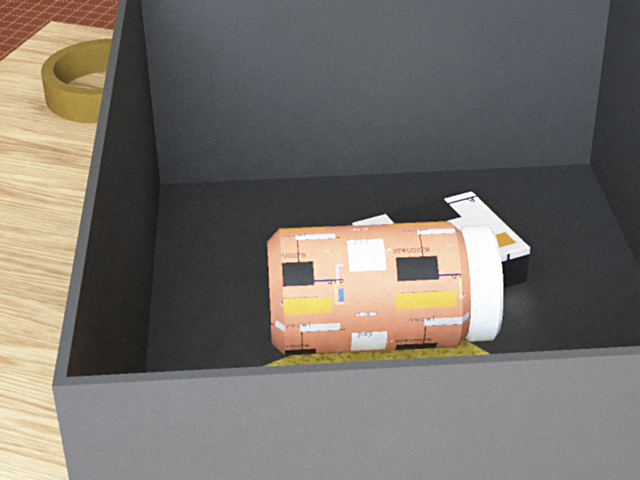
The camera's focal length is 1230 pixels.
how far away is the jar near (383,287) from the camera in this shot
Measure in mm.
The camera is 571 mm from the jar near (383,287).
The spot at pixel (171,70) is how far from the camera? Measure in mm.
The depth is 778 mm.
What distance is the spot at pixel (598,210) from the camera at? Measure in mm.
790 mm or so.
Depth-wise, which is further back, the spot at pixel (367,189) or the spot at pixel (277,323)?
The spot at pixel (367,189) lies farther out.
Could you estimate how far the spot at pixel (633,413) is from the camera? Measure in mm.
429 mm, roughly.
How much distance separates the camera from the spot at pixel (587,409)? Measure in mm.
Roughly 426 mm.
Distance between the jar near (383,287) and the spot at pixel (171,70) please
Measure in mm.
Around 274 mm, point to point.
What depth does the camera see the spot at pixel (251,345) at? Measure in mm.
The spot at pixel (251,345) sits about 683 mm away.
